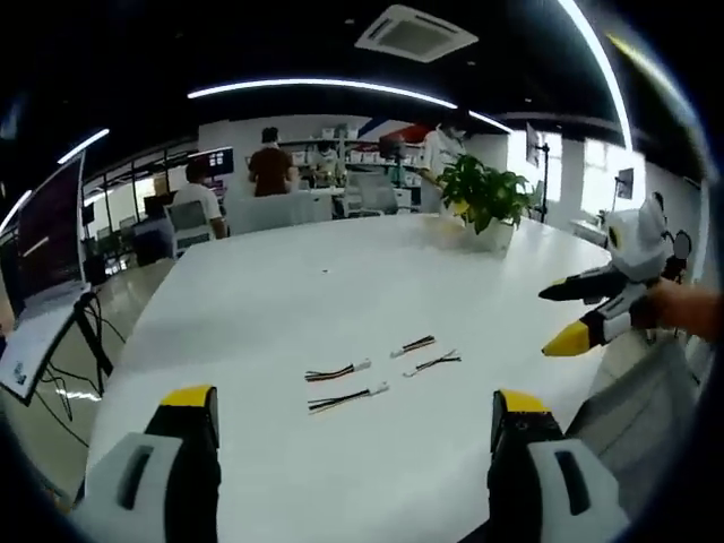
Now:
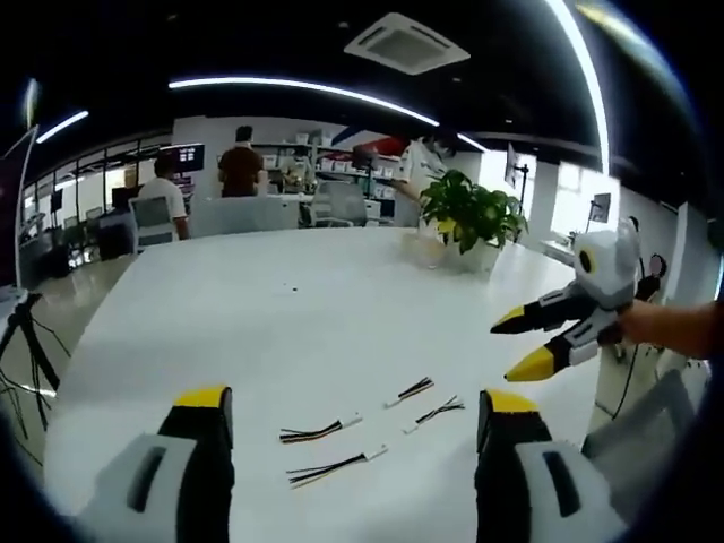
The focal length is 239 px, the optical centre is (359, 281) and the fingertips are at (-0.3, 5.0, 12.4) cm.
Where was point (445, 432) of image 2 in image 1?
[442, 378]
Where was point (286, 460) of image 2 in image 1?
[309, 394]
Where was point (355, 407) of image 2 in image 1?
[366, 355]
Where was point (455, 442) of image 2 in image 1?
[452, 386]
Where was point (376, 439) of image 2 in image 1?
[380, 379]
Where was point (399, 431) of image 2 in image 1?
[401, 374]
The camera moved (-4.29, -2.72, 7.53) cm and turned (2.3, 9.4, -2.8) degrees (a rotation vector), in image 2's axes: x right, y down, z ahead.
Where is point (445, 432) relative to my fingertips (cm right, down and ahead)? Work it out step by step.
Same point in image 1: (442, 378)
Lens distortion: too large to triangulate
Estimated depth ≈ 21.9 cm
Right of the camera ≈ 9.8 cm
Down from the camera ≈ 17.3 cm
From the fingertips = (right, down, depth) - fingertips = (9.8, 17.3, 21.9) - (-0.3, 5.0, 12.4) = (10.1, 12.3, 9.5) cm
Between the fingers? no
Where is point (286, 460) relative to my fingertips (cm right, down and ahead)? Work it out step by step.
Same point in image 1: (309, 394)
Lens distortion: too large to triangulate
Estimated depth ≈ 17.4 cm
Right of the camera ≈ -7.0 cm
Down from the camera ≈ 17.3 cm
From the fingertips = (right, down, depth) - fingertips = (-7.0, 17.3, 17.4) - (-0.3, 5.0, 12.4) = (-6.7, 12.3, 5.0) cm
Between the fingers? no
